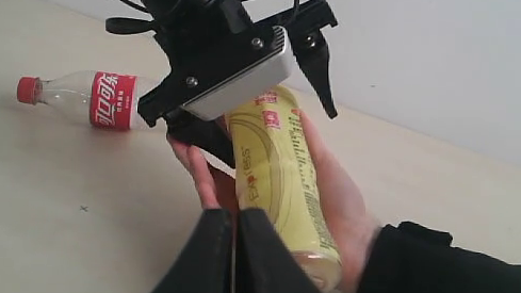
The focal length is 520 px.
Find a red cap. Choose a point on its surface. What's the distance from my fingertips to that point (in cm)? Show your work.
Where the fingertips would meet: at (238, 248), depth ≈ 12.0 cm
Red cap: at (28, 83), depth ≈ 60.4 cm
Ahead = object depth - fingertip depth = 60.4 - 12.0 = 48.4 cm
Right of the fingertips ≈ -23.4 cm
Down from the fingertips ≈ -5.4 cm
Distance = √(ahead² + right² + down²) = √(48.4² + (-23.4)² + (-5.4)²) = 54.0 cm
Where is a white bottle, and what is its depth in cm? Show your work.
Position in the image: (101, 99)
Edge pixels: (81, 123), (88, 71)
Size in pixels = √((88 - 81)² + (123 - 71)²) = 52 px
True size ≈ 6.1 cm
Depth = focal length × true size / size in pixels = 520 × 6.1 / 52 = 61.0 cm
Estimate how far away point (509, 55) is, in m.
0.63
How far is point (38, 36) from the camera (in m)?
0.81
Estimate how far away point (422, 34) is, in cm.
66.9
